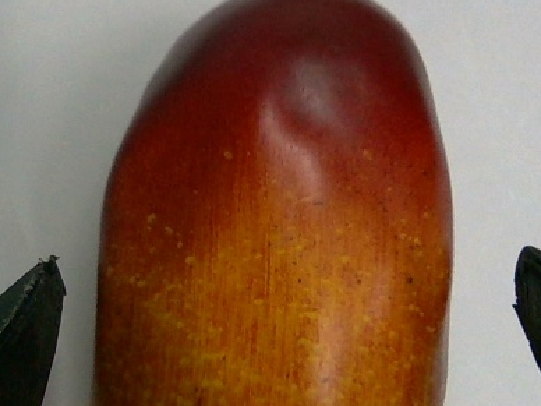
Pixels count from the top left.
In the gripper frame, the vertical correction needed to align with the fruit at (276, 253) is 2.0 centimeters up.
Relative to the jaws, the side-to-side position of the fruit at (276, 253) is 0.4 centimeters to the left.
